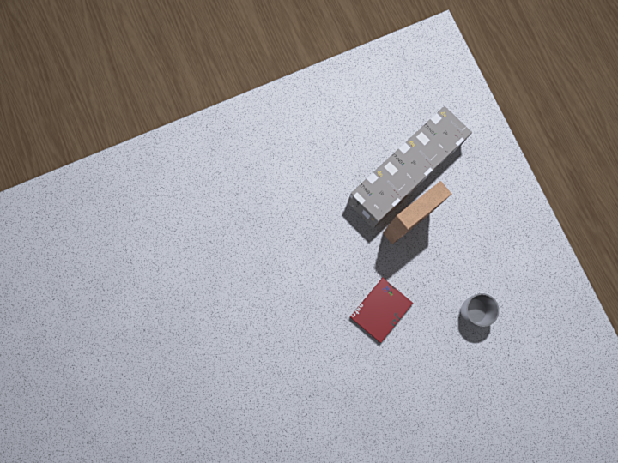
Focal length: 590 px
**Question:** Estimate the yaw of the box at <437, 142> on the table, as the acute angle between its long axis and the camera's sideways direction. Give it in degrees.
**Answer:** 43 degrees

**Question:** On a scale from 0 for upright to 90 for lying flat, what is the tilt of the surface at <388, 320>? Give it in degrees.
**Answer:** 90 degrees

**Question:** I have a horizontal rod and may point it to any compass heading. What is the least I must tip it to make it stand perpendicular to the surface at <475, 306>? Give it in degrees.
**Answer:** 90 degrees

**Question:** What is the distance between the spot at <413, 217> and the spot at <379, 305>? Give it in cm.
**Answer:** 18 centimetres

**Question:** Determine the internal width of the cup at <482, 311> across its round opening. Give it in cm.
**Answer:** 5 centimetres

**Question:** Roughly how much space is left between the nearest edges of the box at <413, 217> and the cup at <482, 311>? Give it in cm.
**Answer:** 14 centimetres

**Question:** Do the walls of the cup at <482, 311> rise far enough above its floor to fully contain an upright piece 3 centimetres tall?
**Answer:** yes

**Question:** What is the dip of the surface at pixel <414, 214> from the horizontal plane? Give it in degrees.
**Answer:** 0 degrees

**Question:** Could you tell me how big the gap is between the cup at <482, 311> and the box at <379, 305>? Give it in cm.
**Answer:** 7 centimetres

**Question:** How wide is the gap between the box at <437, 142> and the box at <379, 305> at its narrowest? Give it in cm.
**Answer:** 8 centimetres

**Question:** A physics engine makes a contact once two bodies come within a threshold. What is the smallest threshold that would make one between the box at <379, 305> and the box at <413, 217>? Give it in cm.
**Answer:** 6 centimetres

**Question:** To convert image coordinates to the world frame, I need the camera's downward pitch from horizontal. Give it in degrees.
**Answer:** 80 degrees

